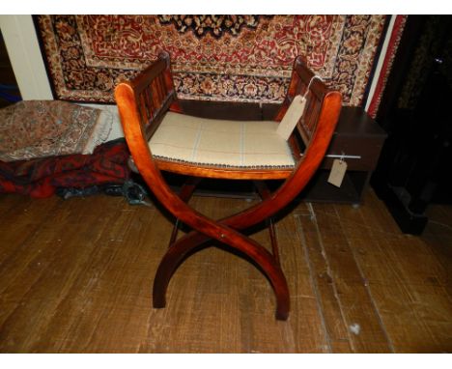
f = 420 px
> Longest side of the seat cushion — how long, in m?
0.38 m.
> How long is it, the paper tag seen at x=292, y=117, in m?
0.13 m.
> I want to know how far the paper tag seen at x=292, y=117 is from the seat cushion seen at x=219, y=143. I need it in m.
0.22 m.
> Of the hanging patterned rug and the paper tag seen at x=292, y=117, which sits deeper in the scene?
The hanging patterned rug.
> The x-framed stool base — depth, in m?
1.22 m.
